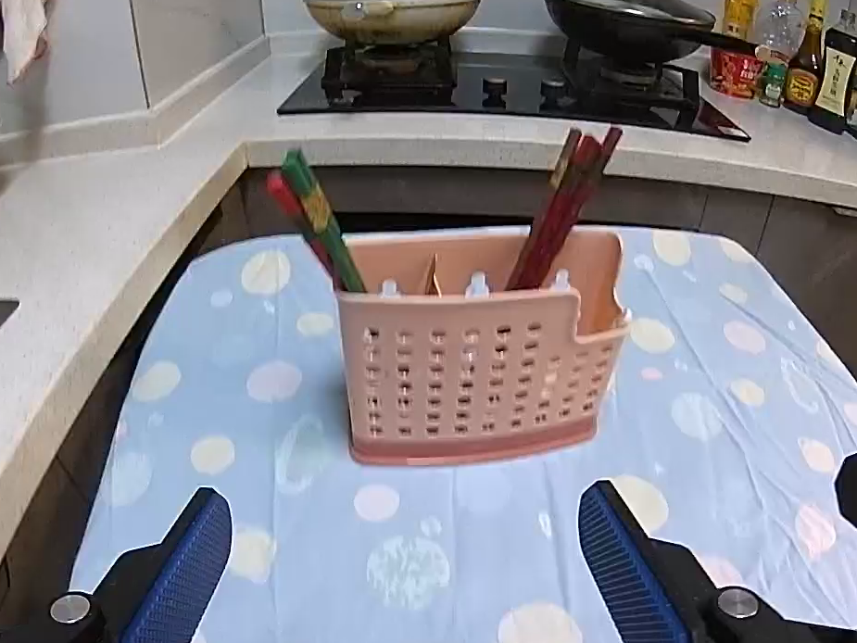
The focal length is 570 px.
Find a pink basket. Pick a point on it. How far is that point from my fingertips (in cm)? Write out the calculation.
Where the fingertips would meet: pixel (400, 485), depth ≈ 13.1 cm
Pink basket: pixel (453, 376), depth ≈ 34.4 cm
Forward = object depth − fingertip depth = 34.4 − 13.1 = 21.3 cm
Right of the fingertips ≈ 3.2 cm
Down from the fingertips ≈ -1.0 cm
Total distance = √(forward² + right² + down²) = √(21.3² + 3.2² + (-1.0)²) = 21.6 cm
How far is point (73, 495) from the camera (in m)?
0.412
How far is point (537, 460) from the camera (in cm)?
39.6
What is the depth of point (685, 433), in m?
0.408
